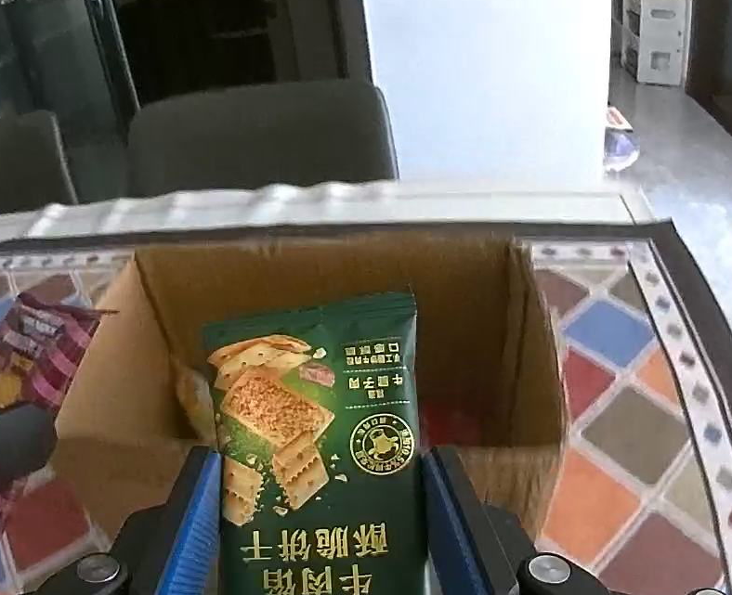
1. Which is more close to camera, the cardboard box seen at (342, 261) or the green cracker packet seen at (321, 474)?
green cracker packet
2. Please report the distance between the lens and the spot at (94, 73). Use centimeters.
151.9
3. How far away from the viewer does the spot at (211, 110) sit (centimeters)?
71.6
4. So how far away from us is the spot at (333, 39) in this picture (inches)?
55.4
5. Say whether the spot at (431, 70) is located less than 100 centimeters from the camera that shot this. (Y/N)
N
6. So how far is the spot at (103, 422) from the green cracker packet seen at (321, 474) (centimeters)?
21.7
